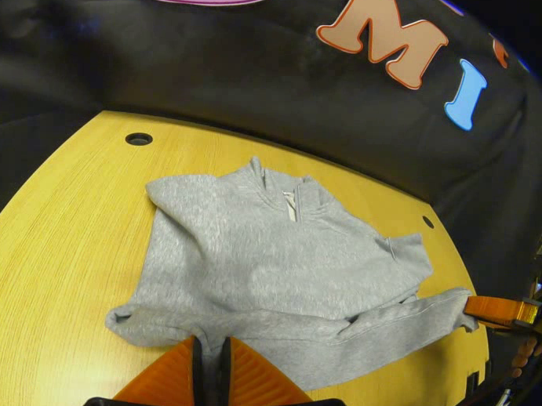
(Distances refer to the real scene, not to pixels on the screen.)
direct distance the point at (41, 79)–the point at (321, 64) ... 513 mm.
the point at (89, 161) distance from lens ... 330 mm.
the point at (229, 101) distance from viewpoint ... 457 mm.
